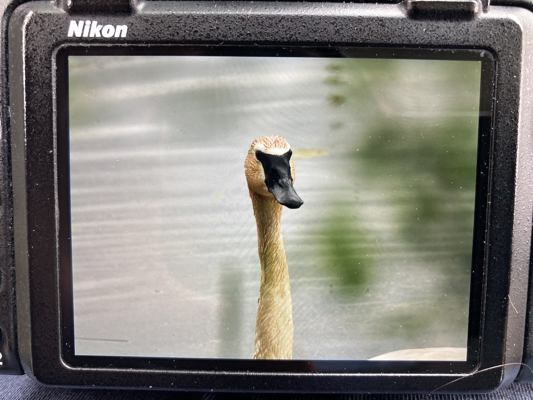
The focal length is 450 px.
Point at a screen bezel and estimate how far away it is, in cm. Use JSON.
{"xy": [250, 362], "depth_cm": 7.3}
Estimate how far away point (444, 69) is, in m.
0.069
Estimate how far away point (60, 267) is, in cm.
7.2
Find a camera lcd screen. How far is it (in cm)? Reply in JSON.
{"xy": [328, 243], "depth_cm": 7.2}
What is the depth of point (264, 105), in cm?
7.1
